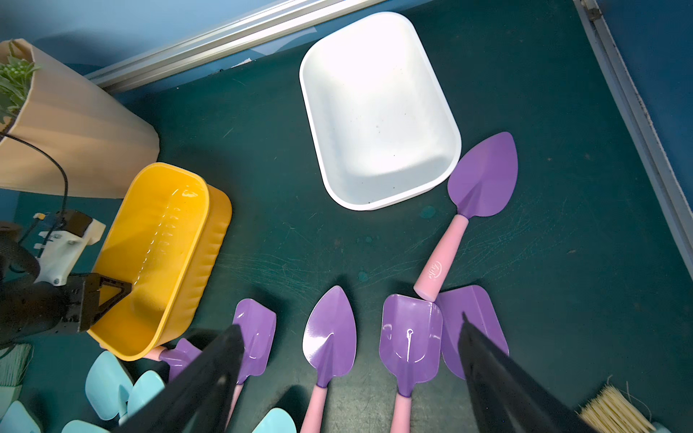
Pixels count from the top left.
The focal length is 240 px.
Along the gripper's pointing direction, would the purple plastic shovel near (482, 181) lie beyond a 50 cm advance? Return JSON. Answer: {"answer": false}
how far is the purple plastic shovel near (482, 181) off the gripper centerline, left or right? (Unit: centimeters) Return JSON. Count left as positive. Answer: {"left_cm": -16.8}
